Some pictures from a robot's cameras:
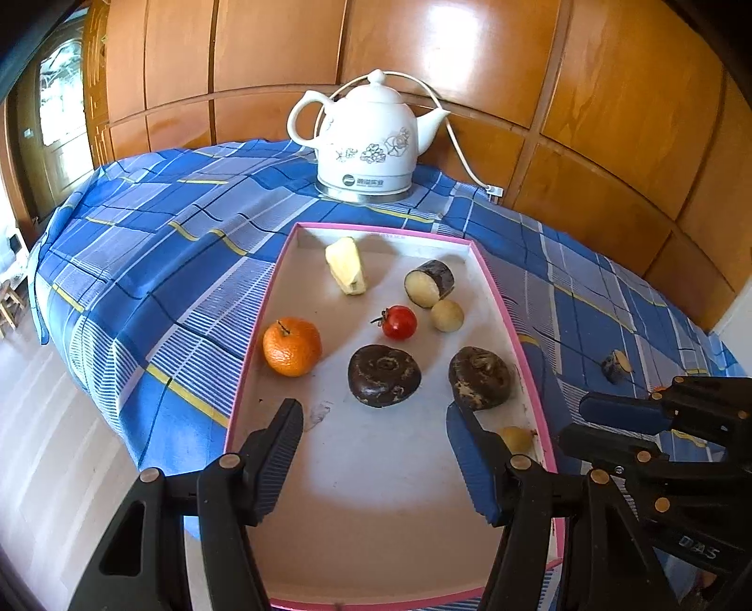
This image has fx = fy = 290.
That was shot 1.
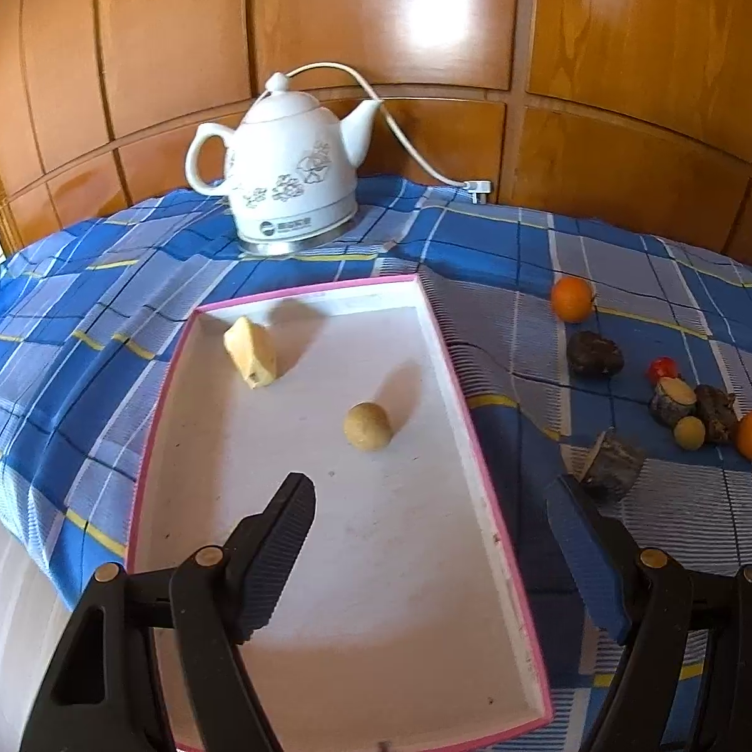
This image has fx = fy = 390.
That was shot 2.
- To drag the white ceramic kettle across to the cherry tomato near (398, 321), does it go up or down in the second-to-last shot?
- Down
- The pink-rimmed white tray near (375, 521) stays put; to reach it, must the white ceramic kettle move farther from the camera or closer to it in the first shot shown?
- Closer
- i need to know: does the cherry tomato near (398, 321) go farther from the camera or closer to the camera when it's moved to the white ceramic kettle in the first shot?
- Farther
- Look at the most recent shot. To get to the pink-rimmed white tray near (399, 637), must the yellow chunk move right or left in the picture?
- Right
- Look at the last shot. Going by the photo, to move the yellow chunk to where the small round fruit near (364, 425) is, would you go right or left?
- Right
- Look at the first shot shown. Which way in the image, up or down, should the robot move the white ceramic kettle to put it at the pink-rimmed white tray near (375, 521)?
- Down
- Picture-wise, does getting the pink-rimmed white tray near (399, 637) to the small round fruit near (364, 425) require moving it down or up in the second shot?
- Up
